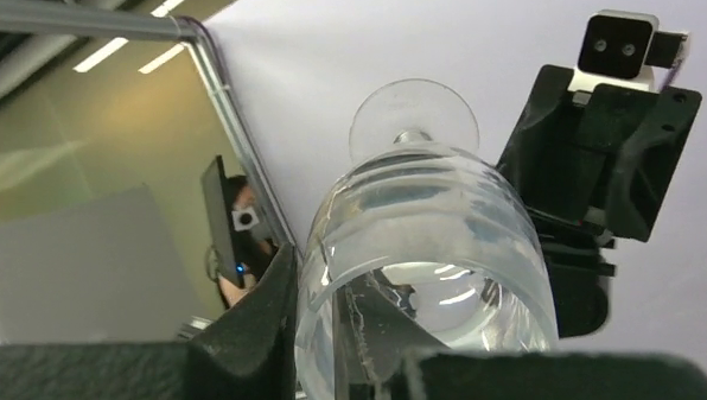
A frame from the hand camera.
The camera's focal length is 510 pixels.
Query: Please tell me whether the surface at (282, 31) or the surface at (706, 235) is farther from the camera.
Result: The surface at (282, 31).
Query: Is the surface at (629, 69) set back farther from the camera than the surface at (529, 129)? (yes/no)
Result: Yes.
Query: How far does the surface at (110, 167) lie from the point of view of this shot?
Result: About 309.8 cm.
